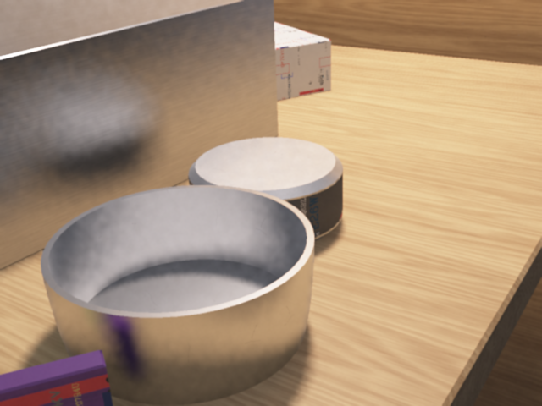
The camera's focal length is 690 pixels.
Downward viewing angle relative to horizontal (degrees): 25
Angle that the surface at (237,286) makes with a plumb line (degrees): 90
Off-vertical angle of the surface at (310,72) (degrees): 0
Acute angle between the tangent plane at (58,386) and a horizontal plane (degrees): 90
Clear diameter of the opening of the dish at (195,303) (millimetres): 105
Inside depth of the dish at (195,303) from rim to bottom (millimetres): 38
